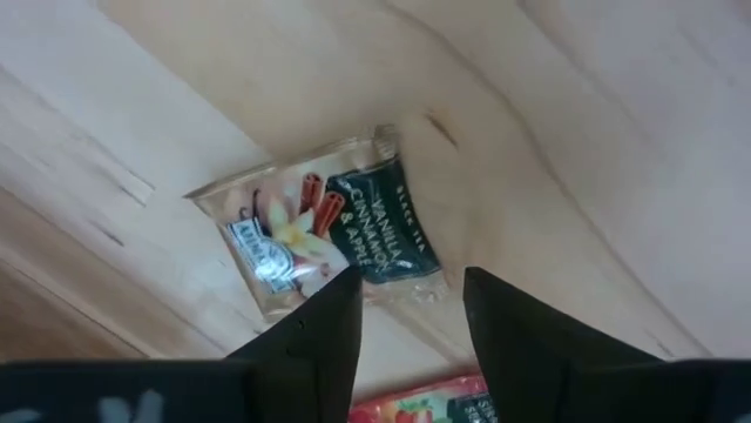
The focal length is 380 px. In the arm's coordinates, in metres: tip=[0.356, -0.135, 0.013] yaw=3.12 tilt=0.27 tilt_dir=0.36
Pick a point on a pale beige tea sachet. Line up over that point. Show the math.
Pale beige tea sachet: pixel (323, 229)
Where the gripper would land: (423, 244)
Error right in the image ≈ -0.032 m
Error up in the image ≈ 0.003 m
Image right, in the arm's axes = (cos(yaw), sin(yaw)) = (cos(3.12), sin(3.12)) = (-1.000, 0.022)
Image up, in the arm's axes = (-sin(yaw), cos(yaw)) = (-0.022, -1.000)
Move = error right * image right + error up * image up = -0.032 * (-1.000, 0.022) + 0.003 * (-0.022, -1.000) = (0.032, -0.004) m
Goal = tip + move = (0.356, -0.135) + (0.032, -0.004) = (0.388, -0.139) m
Length of the move = sqrt(0.032^2 + (-0.004)^2) = 0.032 m
Lined up to begin with (within 0.02 m)? 0.032 >= 0.02, so no
